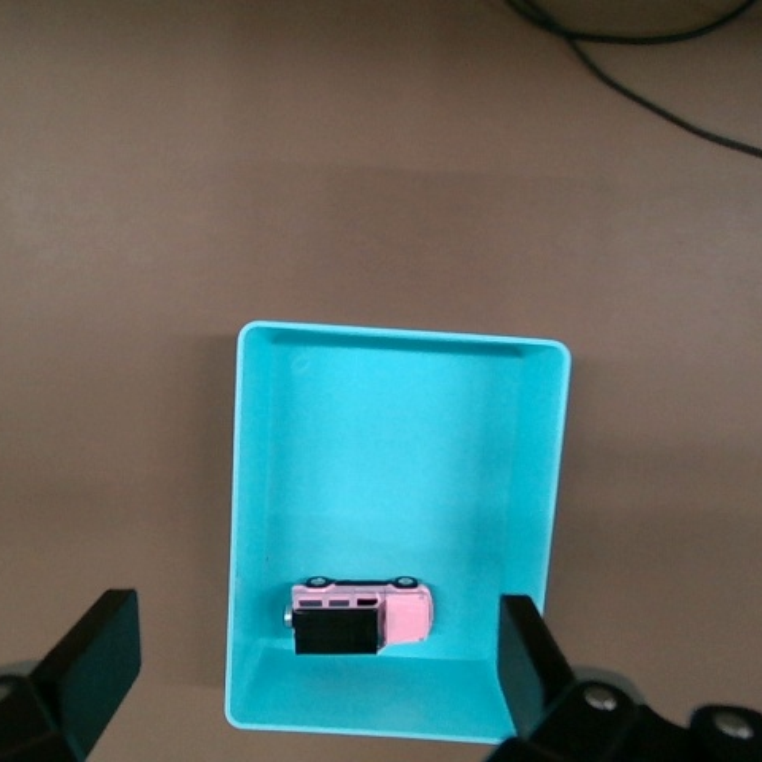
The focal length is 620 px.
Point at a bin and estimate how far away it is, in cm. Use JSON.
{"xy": [392, 461], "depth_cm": 55.8}
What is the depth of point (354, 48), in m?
0.518
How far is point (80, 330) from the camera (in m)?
0.545
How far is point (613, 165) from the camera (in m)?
0.528
